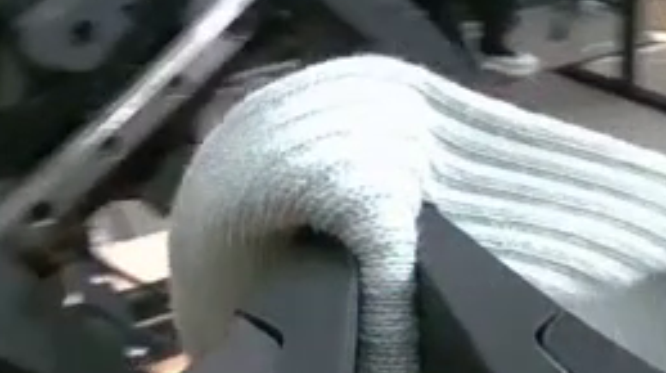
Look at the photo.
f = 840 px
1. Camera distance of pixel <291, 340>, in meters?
approximately 0.070m
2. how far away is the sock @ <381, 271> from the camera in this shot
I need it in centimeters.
approximately 8.8cm
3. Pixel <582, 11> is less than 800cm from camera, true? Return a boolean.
true
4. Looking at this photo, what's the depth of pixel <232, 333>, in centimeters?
approximately 7.1cm
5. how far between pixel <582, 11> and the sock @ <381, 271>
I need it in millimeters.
approximately 4649mm
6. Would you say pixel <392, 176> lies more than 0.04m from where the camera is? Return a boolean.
true
